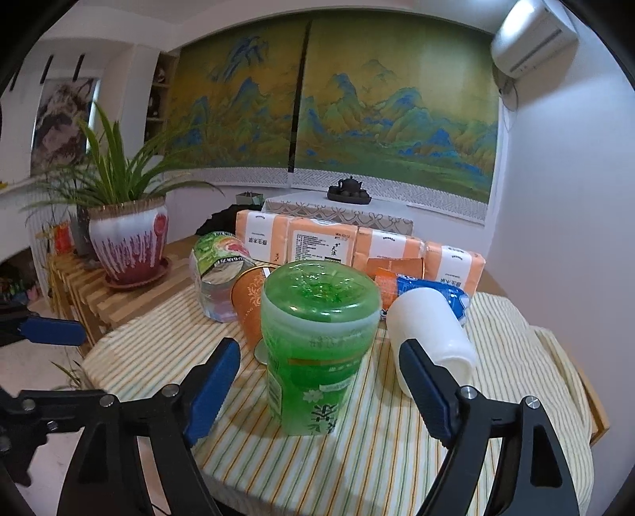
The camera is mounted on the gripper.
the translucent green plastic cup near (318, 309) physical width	5.3cm
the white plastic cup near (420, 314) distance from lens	20.7cm
